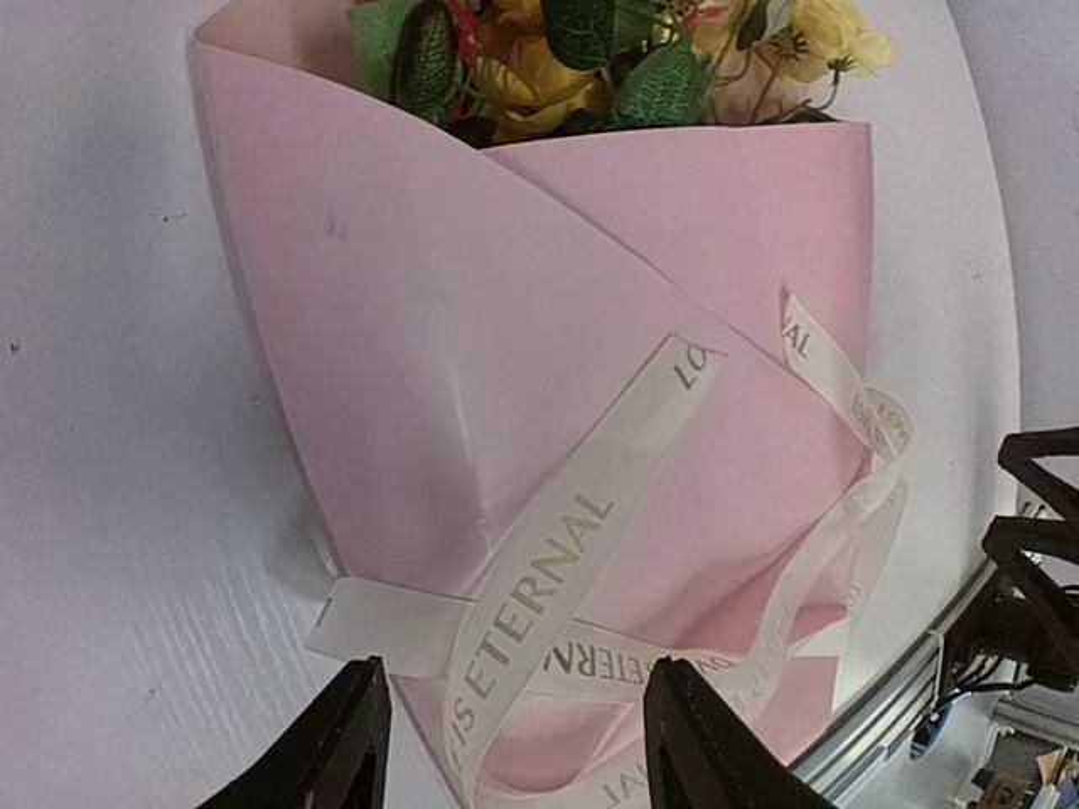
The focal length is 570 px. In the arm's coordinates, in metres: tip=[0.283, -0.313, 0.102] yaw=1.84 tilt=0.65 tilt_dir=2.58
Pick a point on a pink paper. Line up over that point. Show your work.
Pink paper: pixel (459, 302)
Where the gripper would land: (427, 594)
Gap right in the picture ≈ 0.005 m
Gap up in the picture ≈ 0.072 m
Picture right, in the arm's axes = (cos(yaw), sin(yaw)) = (cos(1.84), sin(1.84)) = (-0.266, 0.964)
Picture up, in the arm's axes = (-sin(yaw), cos(yaw)) = (-0.964, -0.266)
Move = gap right × picture right + gap up × picture up = 0.005 × (-0.266, 0.964) + 0.072 × (-0.964, -0.266) = (-0.071, -0.014) m
Target = tip + move = (0.283, -0.313) + (-0.071, -0.014) = (0.212, -0.327) m
Distance to move = √((-0.071)² + (-0.014)²) = 0.072 m
Already lined up (within 0.02 m)? 0.072 ≥ 0.02, so no
